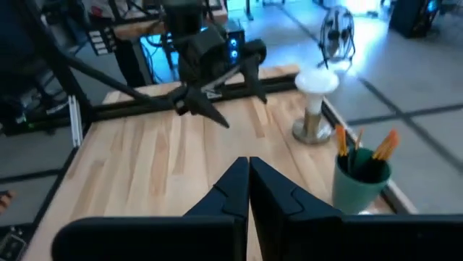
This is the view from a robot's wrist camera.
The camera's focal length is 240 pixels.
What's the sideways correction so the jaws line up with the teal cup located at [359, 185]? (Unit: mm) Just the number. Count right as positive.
+191
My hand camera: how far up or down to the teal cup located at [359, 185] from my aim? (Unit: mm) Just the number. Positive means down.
+156
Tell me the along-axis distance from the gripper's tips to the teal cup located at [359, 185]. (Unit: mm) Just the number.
219
